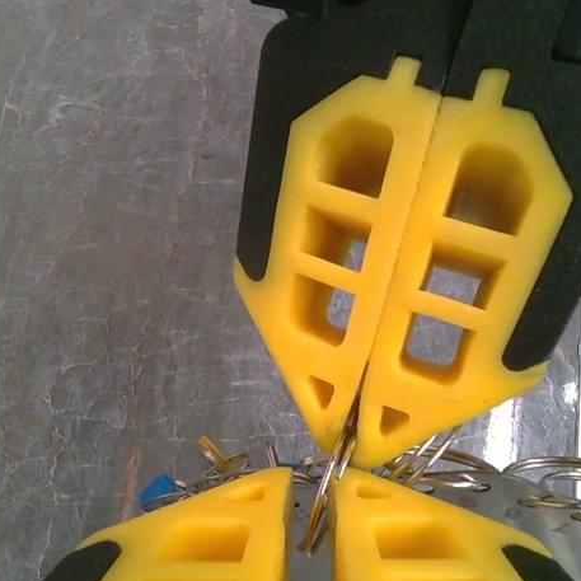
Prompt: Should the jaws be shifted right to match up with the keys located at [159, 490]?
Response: no

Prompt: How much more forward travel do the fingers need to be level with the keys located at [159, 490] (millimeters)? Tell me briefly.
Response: Approx. 84 millimeters.

